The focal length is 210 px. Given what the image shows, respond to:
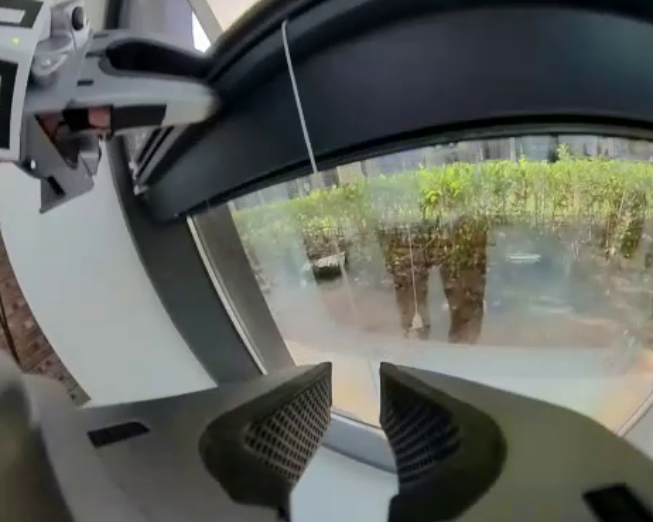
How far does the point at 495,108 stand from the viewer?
0.07 meters

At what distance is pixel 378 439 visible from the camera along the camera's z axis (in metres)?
0.40

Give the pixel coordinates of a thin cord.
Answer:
(297,96)

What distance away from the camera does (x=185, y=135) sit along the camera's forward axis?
19.1 cm

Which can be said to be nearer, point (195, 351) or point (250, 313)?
point (195, 351)

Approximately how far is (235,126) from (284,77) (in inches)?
2.51

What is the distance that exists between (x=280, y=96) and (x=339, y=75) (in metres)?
0.05

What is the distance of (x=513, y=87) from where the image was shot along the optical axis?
0.202 feet

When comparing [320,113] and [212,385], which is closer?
[320,113]

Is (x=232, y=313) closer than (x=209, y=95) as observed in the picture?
No

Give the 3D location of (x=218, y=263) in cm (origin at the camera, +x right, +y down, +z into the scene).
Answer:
(-25.5, 0.7, 48.5)

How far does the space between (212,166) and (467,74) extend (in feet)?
0.73

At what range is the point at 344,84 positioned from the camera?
4.06 inches

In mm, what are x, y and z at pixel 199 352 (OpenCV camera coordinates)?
(-304, 216, 458)

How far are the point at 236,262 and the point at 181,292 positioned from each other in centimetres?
14.8

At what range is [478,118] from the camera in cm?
8.0

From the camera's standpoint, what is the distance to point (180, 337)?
1.454 ft

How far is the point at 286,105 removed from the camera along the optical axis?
127 millimetres
